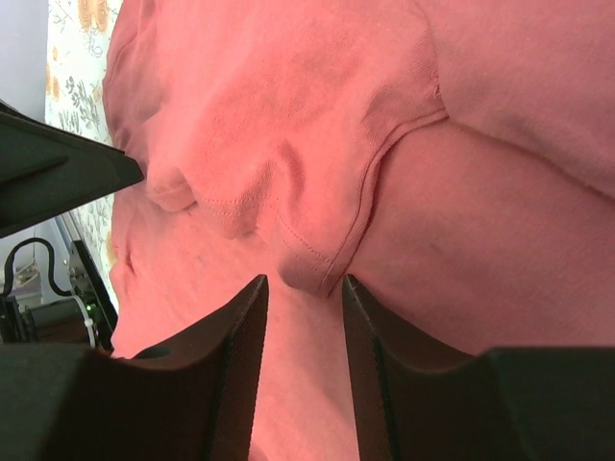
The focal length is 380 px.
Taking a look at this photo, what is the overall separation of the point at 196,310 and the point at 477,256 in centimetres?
18.9

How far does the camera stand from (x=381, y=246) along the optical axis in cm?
14.0

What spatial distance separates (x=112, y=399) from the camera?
39 mm

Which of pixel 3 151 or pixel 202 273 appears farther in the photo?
pixel 202 273

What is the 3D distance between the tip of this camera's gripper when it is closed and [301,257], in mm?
11

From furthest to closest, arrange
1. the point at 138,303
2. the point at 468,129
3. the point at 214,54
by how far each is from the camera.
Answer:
the point at 138,303, the point at 214,54, the point at 468,129

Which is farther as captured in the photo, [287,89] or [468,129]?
[287,89]

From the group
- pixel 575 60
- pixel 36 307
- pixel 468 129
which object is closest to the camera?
pixel 575 60

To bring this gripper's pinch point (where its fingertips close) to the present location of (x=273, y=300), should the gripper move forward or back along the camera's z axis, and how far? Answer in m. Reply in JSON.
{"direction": "forward", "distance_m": 0.040}

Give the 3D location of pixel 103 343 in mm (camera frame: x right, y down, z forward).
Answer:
(-213, 113, 389)

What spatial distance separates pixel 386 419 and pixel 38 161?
194mm

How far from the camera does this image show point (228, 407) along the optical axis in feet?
0.245

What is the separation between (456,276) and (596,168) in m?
0.048

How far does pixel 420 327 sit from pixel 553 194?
0.199 ft

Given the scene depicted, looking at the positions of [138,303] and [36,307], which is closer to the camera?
[138,303]

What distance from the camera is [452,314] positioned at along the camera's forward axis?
123mm

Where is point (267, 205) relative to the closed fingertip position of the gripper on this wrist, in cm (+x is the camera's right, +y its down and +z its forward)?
(-1.7, -3.3, 2.3)

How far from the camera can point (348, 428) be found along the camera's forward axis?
164mm

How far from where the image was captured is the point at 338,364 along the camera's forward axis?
6.42 inches

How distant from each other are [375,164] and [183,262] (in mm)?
172

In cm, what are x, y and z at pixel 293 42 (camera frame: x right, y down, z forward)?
(-0.6, -7.6, 14.8)

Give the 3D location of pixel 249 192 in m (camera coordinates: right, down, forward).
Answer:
(-0.025, -0.018, 0.164)

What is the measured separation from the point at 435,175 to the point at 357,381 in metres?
0.068

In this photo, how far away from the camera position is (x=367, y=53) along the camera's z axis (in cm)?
12.5

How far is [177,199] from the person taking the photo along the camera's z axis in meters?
0.218

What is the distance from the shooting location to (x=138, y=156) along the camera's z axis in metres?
0.275

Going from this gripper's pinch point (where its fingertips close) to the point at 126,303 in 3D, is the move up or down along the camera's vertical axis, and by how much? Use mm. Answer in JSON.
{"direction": "down", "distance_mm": 44}
